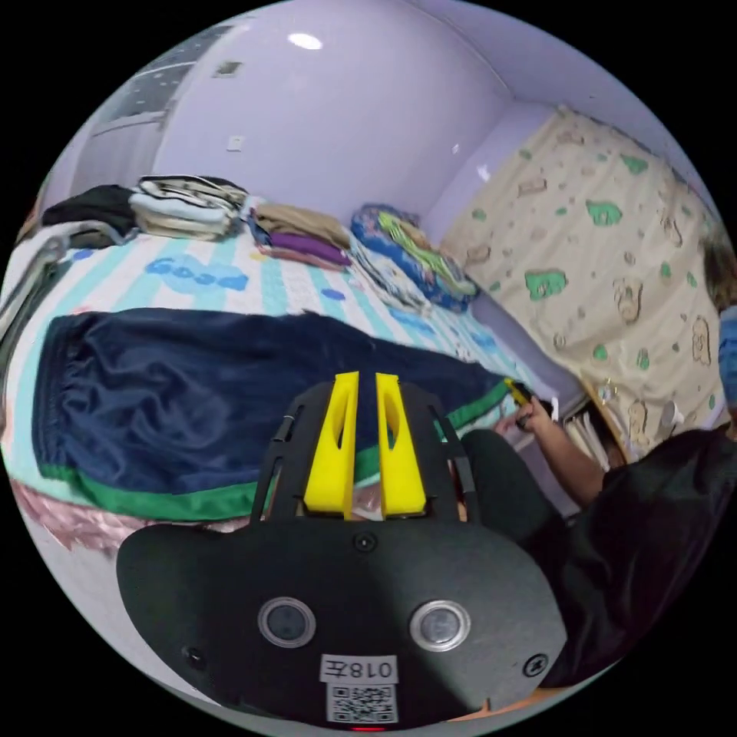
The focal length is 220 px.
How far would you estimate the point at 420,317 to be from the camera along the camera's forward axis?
1365mm

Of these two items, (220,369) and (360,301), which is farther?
(360,301)

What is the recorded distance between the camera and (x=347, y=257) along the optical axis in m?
1.17

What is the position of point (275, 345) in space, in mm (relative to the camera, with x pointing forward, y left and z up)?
(452, 212, 69)

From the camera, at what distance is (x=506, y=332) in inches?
73.49

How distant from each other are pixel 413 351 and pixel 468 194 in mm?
2689

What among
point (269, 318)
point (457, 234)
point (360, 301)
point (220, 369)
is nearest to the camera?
point (220, 369)

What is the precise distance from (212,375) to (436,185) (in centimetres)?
339.4

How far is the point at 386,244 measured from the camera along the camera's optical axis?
6.167 ft

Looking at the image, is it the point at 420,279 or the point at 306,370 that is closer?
the point at 306,370

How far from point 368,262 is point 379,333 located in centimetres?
67.0

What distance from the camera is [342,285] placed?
1056 mm

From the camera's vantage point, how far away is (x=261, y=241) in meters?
0.86

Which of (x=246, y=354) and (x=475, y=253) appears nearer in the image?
(x=246, y=354)

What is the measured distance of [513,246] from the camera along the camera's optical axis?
1578 millimetres

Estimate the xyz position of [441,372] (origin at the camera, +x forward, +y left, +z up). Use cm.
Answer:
(79.0, -26.4, 1.3)

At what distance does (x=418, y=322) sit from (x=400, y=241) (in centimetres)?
113.5

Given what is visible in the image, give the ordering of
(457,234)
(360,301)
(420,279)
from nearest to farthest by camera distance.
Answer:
(360,301) < (420,279) < (457,234)

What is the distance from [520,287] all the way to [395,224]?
142.5cm

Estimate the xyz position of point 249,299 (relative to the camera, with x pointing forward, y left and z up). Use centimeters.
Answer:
(62.0, 39.8, 25.2)

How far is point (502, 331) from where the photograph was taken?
1900mm

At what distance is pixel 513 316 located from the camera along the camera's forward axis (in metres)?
1.67

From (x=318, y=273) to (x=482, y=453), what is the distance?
1.08m
